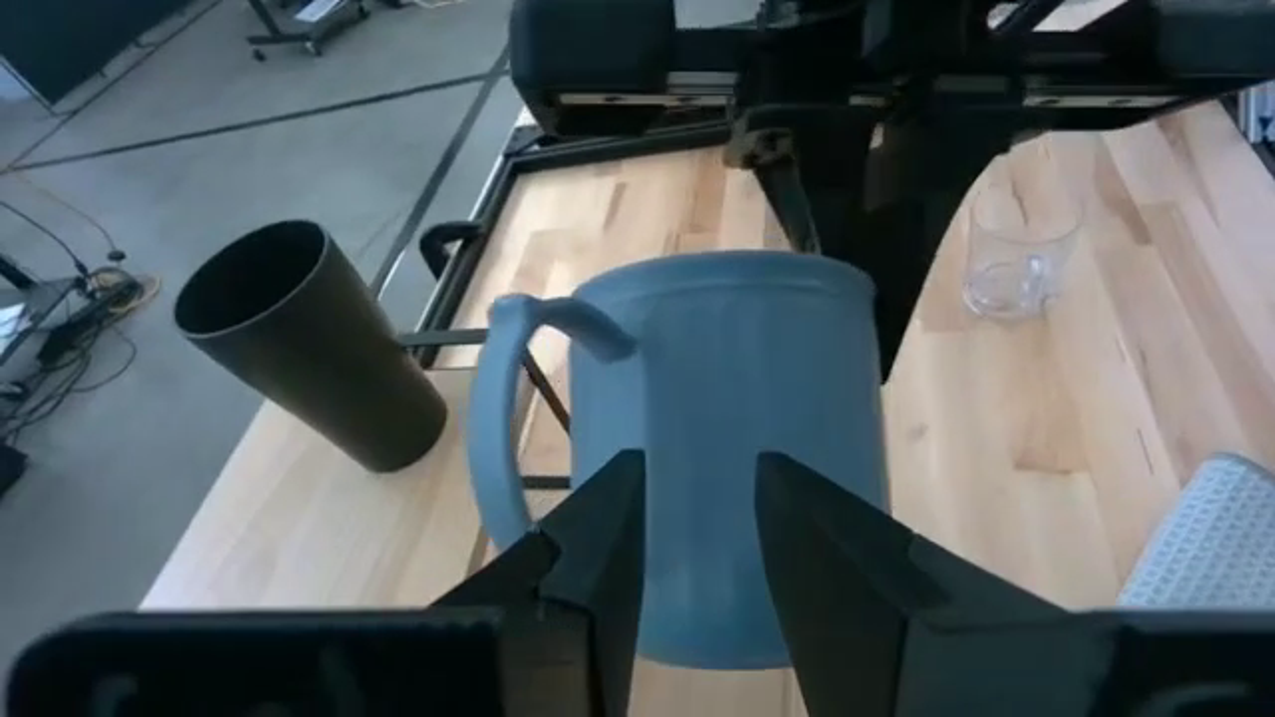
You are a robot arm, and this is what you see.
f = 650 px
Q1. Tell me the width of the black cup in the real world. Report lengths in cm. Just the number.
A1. 6.4

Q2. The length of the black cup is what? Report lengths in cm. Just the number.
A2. 14.0

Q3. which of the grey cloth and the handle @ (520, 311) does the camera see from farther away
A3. grey cloth

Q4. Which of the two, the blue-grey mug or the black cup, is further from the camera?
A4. black cup

